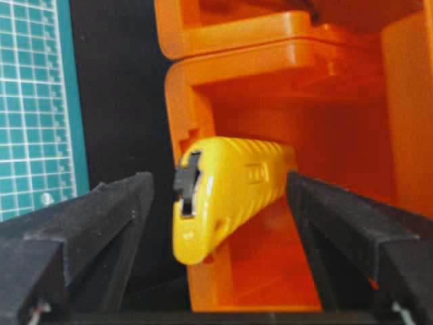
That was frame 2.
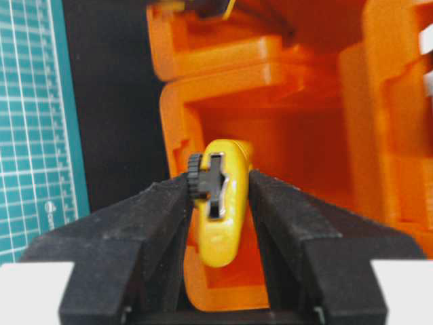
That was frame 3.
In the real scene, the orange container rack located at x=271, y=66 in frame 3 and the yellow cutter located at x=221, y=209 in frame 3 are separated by 82 mm, point to point.
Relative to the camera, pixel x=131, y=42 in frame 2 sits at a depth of 321 mm.
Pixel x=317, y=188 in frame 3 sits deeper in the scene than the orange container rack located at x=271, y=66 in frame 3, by 122 mm.
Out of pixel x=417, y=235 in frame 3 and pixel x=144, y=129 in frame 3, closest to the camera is pixel x=417, y=235 in frame 3.
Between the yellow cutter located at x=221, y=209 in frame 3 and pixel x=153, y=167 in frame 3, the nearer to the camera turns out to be the yellow cutter located at x=221, y=209 in frame 3.
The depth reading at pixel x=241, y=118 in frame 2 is 223 mm.
